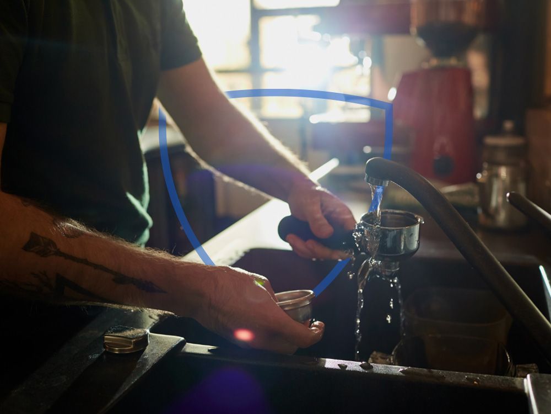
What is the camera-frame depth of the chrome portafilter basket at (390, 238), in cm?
72.6
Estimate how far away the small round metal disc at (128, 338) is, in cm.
63.8
